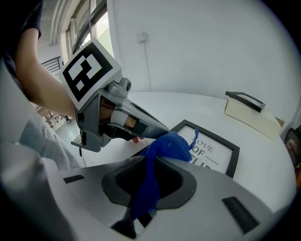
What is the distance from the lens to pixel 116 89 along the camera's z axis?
0.275ft

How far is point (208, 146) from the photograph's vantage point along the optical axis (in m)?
0.115

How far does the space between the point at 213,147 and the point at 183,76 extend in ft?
1.765

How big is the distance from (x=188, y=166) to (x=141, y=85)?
2.444 ft

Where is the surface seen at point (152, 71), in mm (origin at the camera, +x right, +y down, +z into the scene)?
(21, -421, 544)

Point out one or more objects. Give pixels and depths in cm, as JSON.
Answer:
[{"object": "blue cloth", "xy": [161, 151], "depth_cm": 11.2}]

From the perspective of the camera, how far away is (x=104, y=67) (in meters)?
0.056

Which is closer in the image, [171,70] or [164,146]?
[164,146]

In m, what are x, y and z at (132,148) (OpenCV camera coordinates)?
(-0.044, 0.067, 0.160)

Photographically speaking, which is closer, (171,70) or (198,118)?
(198,118)

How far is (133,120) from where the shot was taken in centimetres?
9.8

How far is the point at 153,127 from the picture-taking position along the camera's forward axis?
0.111m

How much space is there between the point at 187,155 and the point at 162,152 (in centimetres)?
4.5

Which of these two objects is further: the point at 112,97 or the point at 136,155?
the point at 136,155

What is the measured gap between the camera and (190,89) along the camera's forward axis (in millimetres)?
492

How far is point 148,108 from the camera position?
32.0cm

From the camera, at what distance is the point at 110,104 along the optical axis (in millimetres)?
85

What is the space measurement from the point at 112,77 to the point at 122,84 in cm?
5.0
